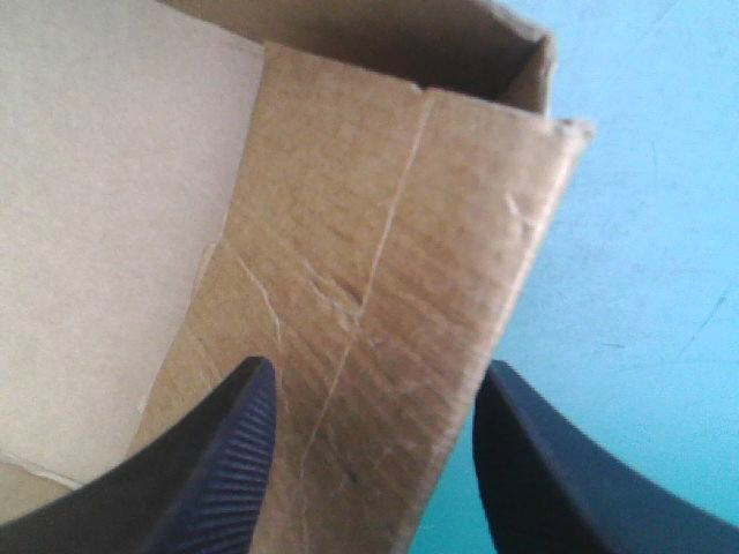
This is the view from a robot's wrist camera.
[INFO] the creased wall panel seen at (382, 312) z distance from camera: 110 millimetres
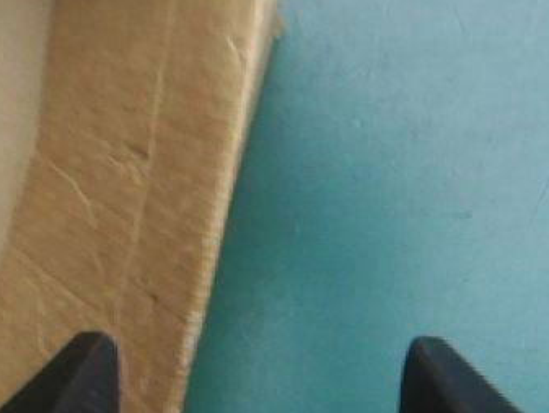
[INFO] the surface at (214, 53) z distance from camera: 172 millimetres
